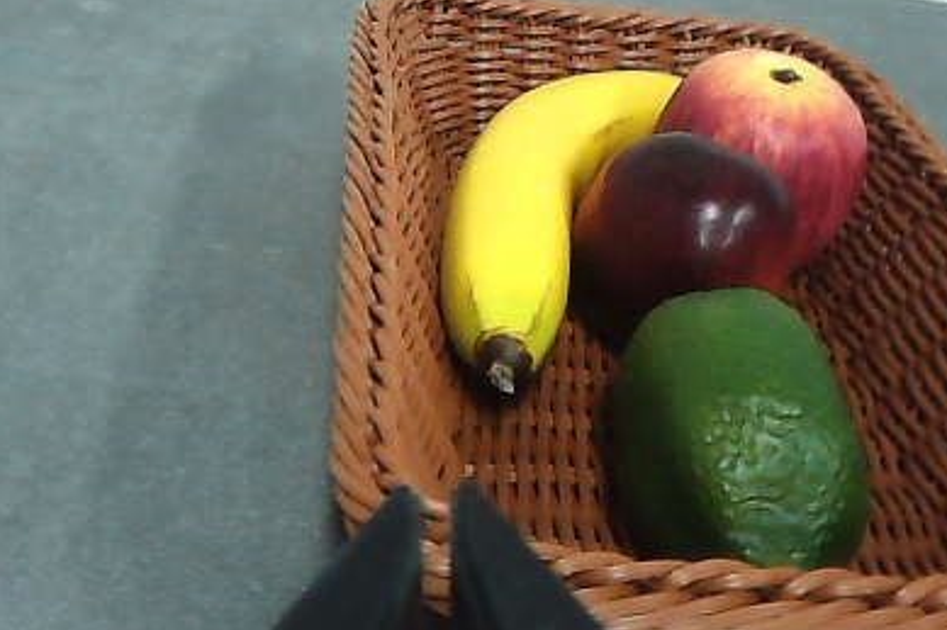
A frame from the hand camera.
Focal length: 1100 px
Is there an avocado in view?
yep
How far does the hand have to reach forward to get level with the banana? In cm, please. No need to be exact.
19 centimetres
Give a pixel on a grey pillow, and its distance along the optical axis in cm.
No grey pillow in view, so I can't say.
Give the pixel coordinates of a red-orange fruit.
(772, 122)
